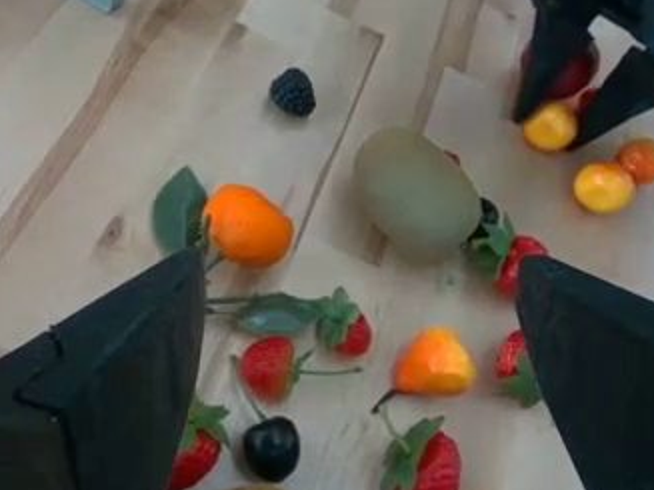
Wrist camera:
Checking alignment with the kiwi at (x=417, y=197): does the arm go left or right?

Going by the photo, right.

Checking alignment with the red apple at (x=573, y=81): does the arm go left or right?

Going by the photo, right.

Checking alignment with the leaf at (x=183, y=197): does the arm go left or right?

Going by the photo, left.

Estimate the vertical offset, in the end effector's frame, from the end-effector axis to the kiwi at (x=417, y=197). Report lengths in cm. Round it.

The gripper's vertical error to the kiwi at (x=417, y=197), expressed in its own frame, is 7 centimetres down.

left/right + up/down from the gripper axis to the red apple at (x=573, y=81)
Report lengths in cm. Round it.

It's 15 centimetres to the right and 3 centimetres down.

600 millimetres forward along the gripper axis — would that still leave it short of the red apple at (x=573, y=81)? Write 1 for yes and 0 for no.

0

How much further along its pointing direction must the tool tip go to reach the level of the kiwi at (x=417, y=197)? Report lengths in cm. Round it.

Around 20 centimetres to go.

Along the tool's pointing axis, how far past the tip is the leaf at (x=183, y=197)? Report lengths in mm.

199 millimetres ahead.

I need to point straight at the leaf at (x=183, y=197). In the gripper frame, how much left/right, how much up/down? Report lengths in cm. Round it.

The in-plane displacement from the gripper axis to the leaf at (x=183, y=197) amounts to 7 centimetres to the left and 7 centimetres down.

